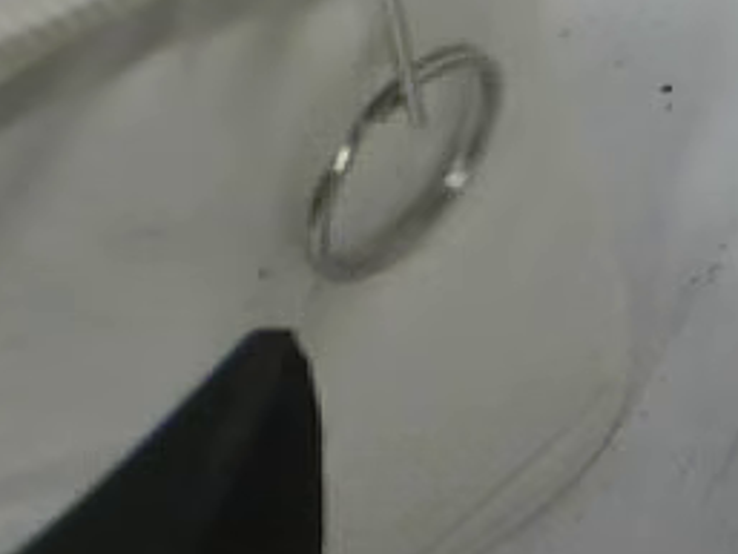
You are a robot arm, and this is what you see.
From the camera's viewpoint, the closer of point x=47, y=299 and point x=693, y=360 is point x=47, y=299.
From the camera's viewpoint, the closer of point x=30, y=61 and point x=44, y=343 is point x=30, y=61.
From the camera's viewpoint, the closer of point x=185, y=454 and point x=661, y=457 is point x=185, y=454.
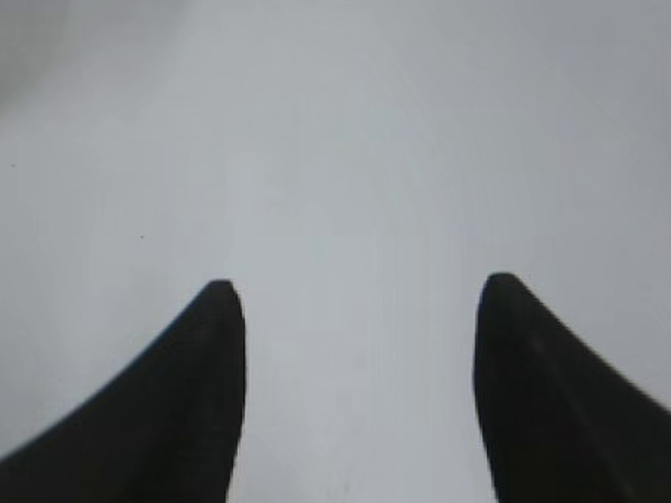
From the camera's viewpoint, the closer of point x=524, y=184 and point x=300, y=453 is point x=300, y=453.
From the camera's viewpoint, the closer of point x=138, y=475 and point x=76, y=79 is point x=138, y=475.
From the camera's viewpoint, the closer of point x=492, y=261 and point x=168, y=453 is point x=168, y=453.
